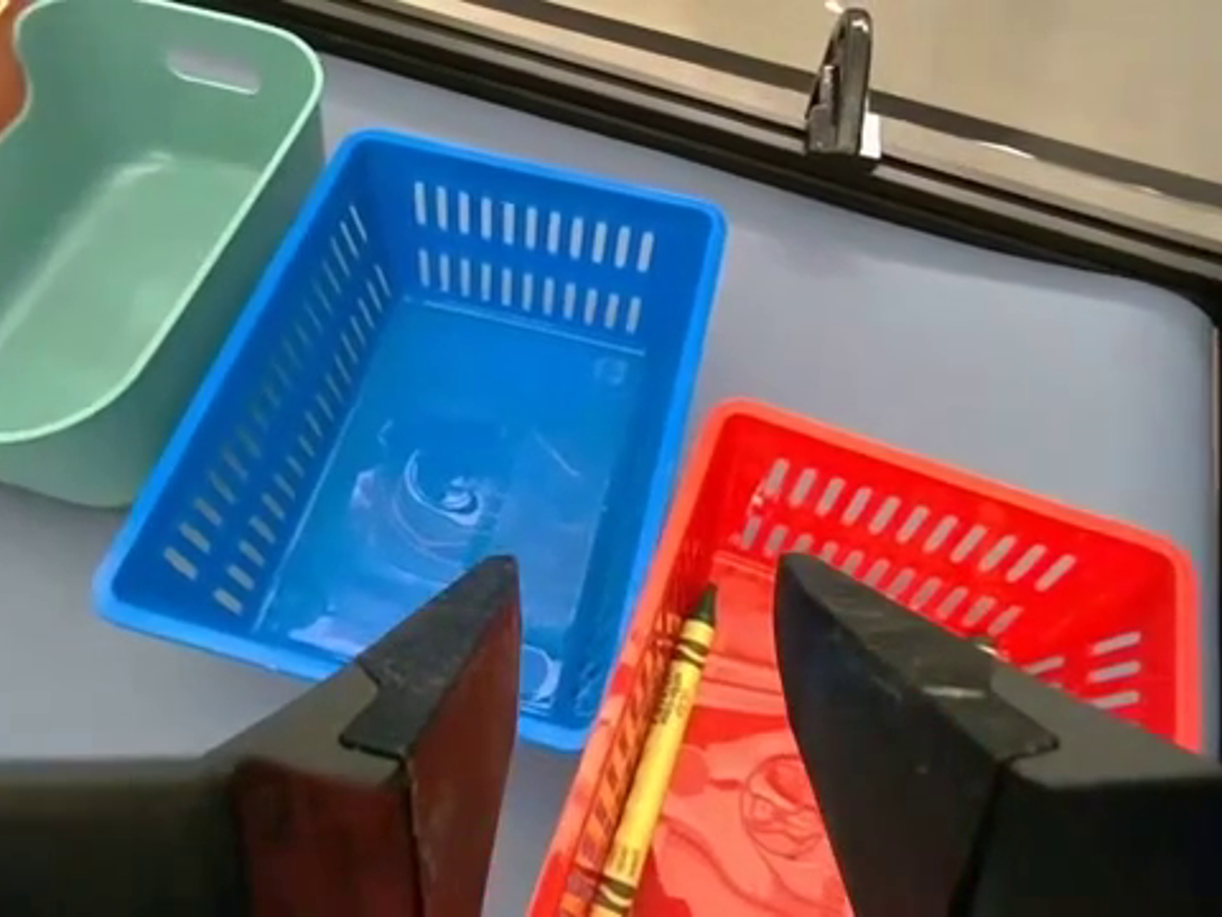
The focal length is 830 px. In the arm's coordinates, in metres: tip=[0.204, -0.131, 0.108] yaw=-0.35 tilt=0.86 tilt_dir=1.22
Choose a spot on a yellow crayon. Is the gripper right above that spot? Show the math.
Yellow crayon: at (655, 750)
Where the gripper would land: (631, 702)
Offset right in the picture ≈ 0.009 m
Offset up in the picture ≈ -0.001 m
Picture right, in the arm's axes = (cos(yaw), sin(yaw)) = (cos(-0.35), sin(-0.35)) = (0.939, -0.343)
Picture up, in the arm's axes = (-sin(yaw), cos(yaw)) = (0.343, 0.939)
Move = offset right × picture right + offset up × picture up = 0.009 × (0.939, -0.343) + (-0.001) × (0.343, 0.939) = (0.008, -0.004) m
Goal = tip + move = (0.204, -0.131) + (0.008, -0.004) = (0.212, -0.135) m
Distance to move = √(0.008² + (-0.004)²) = 0.009 m
Lined up (within 0.02 m)? 0.009 < 0.02, so yes
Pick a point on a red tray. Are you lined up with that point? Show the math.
Red tray: at (744, 785)
Where the gripper would land: (631, 702)
Offset right in the picture ≈ 0.032 m
Offset up in the picture ≈ -0.009 m
Picture right, in the arm's axes = (cos(yaw), sin(yaw)) = (cos(-0.35), sin(-0.35)) = (0.939, -0.343)
Picture up, in the arm's axes = (-sin(yaw), cos(yaw)) = (0.343, 0.939)
Move = offset right × picture right + offset up × picture up = 0.032 × (0.939, -0.343) + (-0.009) × (0.343, 0.939) = (0.027, -0.019) m
Goal = tip + move = (0.204, -0.131) + (0.027, -0.019) = (0.231, -0.150) m
Distance to move = √(0.027² + (-0.019)²) = 0.033 m
Lined up (within 0.02 m)? 0.033 ≥ 0.02, so no
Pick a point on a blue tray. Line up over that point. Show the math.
Blue tray: at (444, 436)
Where the gripper would land: (631, 702)
Offset right in the picture ≈ -0.052 m
Offset up in the picture ≈ 0.092 m
Picture right, in the arm's axes = (cos(yaw), sin(yaw)) = (cos(-0.35), sin(-0.35)) = (0.939, -0.343)
Picture up, in the arm's axes = (-sin(yaw), cos(yaw)) = (0.343, 0.939)
Move = offset right × picture right + offset up × picture up = -0.052 × (0.939, -0.343) + 0.092 × (0.343, 0.939) = (-0.017, 0.104) m
Goal = tip + move = (0.204, -0.131) + (-0.017, 0.104) = (0.187, -0.027) m
Distance to move = √((-0.017)² + 0.104²) = 0.105 m
Lined up already (within 0.02 m)? 0.105 ≥ 0.02, so no
